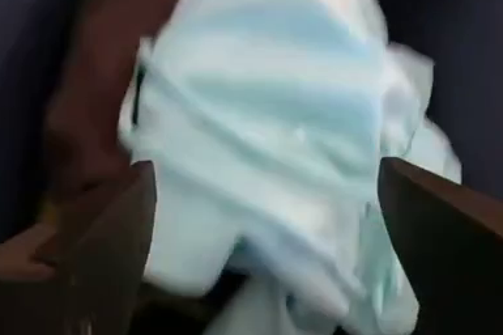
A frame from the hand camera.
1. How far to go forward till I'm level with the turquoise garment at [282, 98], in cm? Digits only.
8.8
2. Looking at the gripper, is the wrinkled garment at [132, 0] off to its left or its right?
left
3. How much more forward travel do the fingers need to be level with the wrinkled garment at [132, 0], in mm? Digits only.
127
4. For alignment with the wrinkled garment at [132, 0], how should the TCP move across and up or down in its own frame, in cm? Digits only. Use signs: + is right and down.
[-5.7, -3.4]
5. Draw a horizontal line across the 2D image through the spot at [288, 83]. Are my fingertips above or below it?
below
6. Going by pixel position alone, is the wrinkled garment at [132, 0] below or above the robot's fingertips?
above
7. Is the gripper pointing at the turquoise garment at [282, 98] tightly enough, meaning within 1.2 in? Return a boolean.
true
